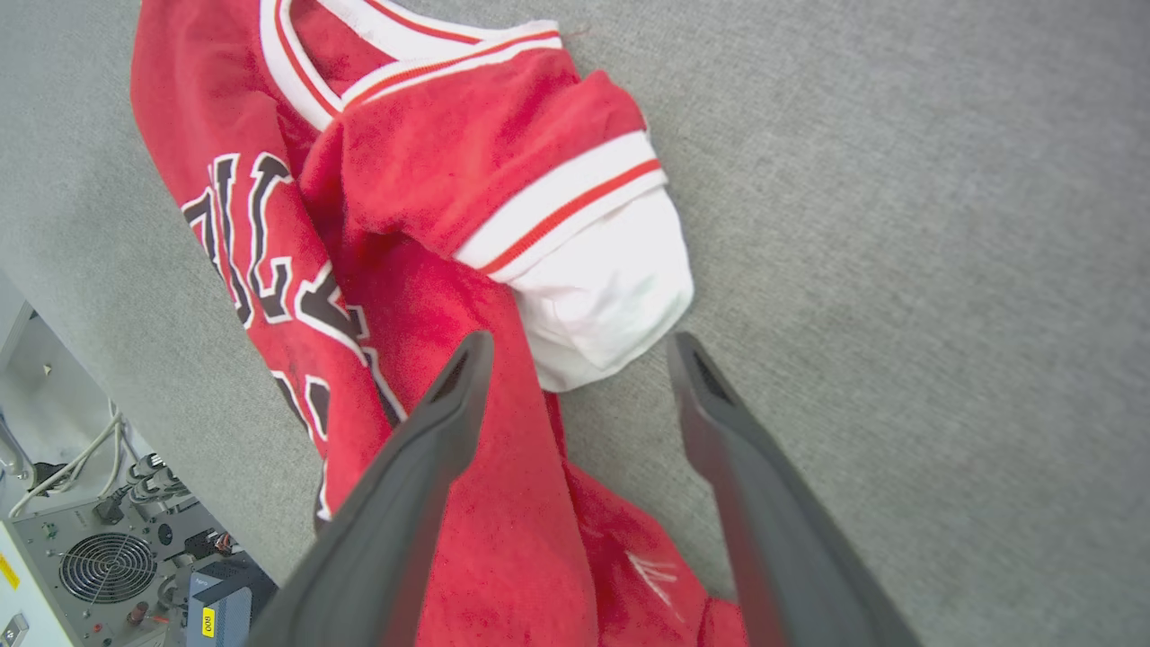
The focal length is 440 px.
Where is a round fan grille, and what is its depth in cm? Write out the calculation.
Position in the image: (109, 567)
Edges: (108, 533), (108, 603)
Size in the image = 603 − 533 = 70 px
Physical size ≈ 9.4 cm
Distance from the camera = focal length × physical size / size in the image = 440 × 9.4 / 70 = 59.1 cm
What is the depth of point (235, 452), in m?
0.212
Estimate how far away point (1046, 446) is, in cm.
12.9
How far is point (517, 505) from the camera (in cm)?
12.7
